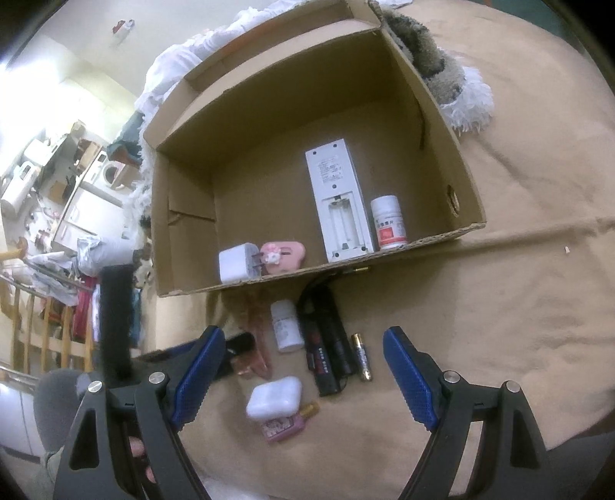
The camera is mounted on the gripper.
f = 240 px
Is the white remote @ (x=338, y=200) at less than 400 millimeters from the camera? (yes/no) yes
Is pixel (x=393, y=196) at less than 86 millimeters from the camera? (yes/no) no
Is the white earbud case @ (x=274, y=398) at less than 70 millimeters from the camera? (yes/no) no
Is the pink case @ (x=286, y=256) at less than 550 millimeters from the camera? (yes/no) yes
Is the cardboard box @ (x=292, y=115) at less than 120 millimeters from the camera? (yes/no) no
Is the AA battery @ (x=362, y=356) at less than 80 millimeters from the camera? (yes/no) no
